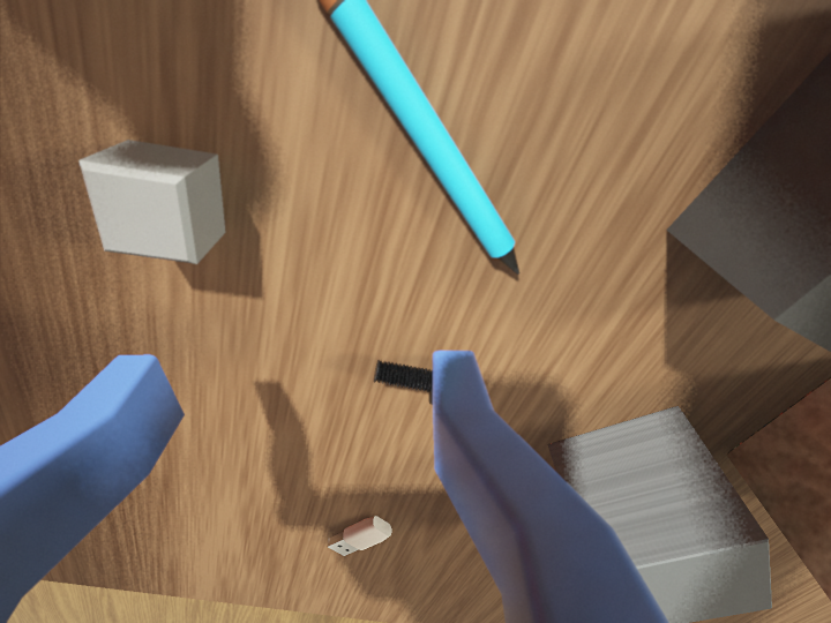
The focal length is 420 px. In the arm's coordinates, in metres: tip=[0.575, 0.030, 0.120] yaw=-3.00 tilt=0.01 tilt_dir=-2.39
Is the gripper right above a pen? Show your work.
Pen: pixel (421, 124)
Spot straight below the gripper: (328, 300)
Offset right in the image ~ 0.030 m
Offset up in the image ~ 0.052 m
Image right, in the arm's axes = (cos(yaw), sin(yaw)) = (cos(-3.00), sin(-3.00)) = (-0.990, -0.141)
Image up, in the arm's axes = (-sin(yaw), cos(yaw)) = (0.141, -0.990)
Move = offset right * image right + offset up * image up = 0.030 * (-0.990, -0.141) + 0.052 * (0.141, -0.990) = (-0.022, -0.056) m
New position = tip + move = (0.575, 0.030) + (-0.022, -0.056) = (0.553, -0.026) m
Length of the move = sqrt((-0.022)**2 + (-0.056)**2) = 0.060 m
Lined up (within 0.02 m)? 0.060 >= 0.02, so no
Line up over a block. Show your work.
Block: pixel (156, 200)
Spot straight below the gripper: (328, 300)
Offset right in the image ~ -0.028 m
Offset up in the image ~ 0.041 m
Image right, in the arm's axes = (cos(yaw), sin(yaw)) = (cos(-3.00), sin(-3.00)) = (-0.990, -0.141)
Image up, in the arm's axes = (-sin(yaw), cos(yaw)) = (0.141, -0.990)
Move = offset right * image right + offset up * image up = -0.028 * (-0.990, -0.141) + 0.041 * (0.141, -0.990) = (0.034, -0.037) m
New position = tip + move = (0.575, 0.030) + (0.034, -0.037) = (0.609, -0.007) m
Length of the move = sqrt(0.034**2 + (-0.037)**2) = 0.050 m
Lined up to begin with (within 0.02 m)? 0.050 >= 0.02, so no
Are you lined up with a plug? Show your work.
Plug: pixel (360, 535)
Spot straight below the gripper: (328, 300)
Offset right in the image ~ -0.002 m
Offset up in the image ~ -0.128 m
Image right, in the arm's axes = (cos(yaw), sin(yaw)) = (cos(-3.00), sin(-3.00)) = (-0.990, -0.141)
Image up, in the arm's axes = (-sin(yaw), cos(yaw)) = (0.141, -0.990)
Move = offset right * image right + offset up * image up = -0.002 * (-0.990, -0.141) + (-0.128) * (0.141, -0.990) = (-0.016, 0.127) m
New position = tip + move = (0.575, 0.030) + (-0.016, 0.127) = (0.559, 0.157) m
Length of the move = sqrt((-0.016)**2 + 0.127**2) = 0.128 m
Lined up (within 0.02 m)? 0.128 >= 0.02, so no
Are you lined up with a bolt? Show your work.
Bolt: pixel (404, 376)
Spot straight below the gripper: (328, 300)
Offset right in the image ~ 0.023 m
Offset up in the image ~ -0.022 m
Image right, in the arm's axes = (cos(yaw), sin(yaw)) = (cos(-3.00), sin(-3.00)) = (-0.990, -0.141)
Image up, in the arm's axes = (-sin(yaw), cos(yaw)) = (0.141, -0.990)
Move = offset right * image right + offset up * image up = 0.023 * (-0.990, -0.141) + (-0.022) * (0.141, -0.990) = (-0.026, 0.019) m
New position = tip + move = (0.575, 0.030) + (-0.026, 0.019) = (0.549, 0.049) m
Length of the move = sqrt((-0.026)**2 + 0.019**2) = 0.032 m
Lined up (within 0.02 m)? 0.032 >= 0.02, so no
